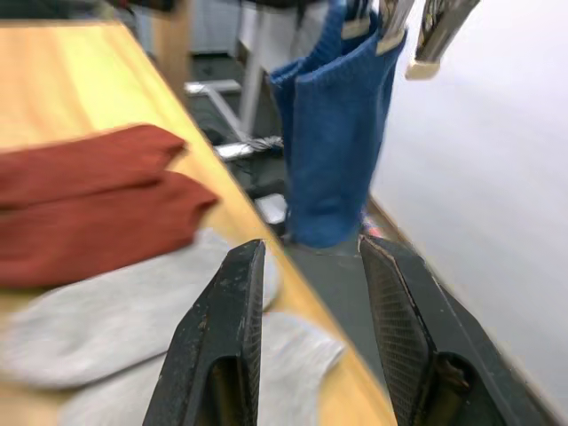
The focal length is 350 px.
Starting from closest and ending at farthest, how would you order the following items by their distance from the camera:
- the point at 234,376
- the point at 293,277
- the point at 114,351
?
1. the point at 234,376
2. the point at 114,351
3. the point at 293,277

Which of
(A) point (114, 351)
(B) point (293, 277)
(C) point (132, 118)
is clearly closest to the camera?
(A) point (114, 351)

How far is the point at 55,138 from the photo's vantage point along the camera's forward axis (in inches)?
13.83

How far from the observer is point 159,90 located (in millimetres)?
449

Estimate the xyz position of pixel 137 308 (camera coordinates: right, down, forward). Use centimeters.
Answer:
(-10.5, 7.0, 24.6)

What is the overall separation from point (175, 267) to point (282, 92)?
16.6 cm

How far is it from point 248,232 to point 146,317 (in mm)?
120

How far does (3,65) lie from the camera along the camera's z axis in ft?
1.345

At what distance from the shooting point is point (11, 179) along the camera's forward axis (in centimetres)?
29.5

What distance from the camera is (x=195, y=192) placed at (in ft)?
1.110

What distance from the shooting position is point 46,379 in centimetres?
20.5

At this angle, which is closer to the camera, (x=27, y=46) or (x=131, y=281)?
(x=131, y=281)

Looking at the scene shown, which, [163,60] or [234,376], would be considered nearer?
[234,376]

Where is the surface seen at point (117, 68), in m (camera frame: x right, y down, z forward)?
(-0.225, -0.191, 0.462)

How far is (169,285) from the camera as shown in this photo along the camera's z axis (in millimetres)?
267

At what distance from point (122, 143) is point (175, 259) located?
15.7cm

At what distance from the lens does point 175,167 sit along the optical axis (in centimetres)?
36.6

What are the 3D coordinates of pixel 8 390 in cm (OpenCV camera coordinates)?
(-16.1, 10.5, 19.9)

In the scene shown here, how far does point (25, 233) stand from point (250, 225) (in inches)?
7.13

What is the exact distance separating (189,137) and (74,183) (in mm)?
136

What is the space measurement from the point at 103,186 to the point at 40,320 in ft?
0.445

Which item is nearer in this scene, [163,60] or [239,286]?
[239,286]

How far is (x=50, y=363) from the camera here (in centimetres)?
20.7
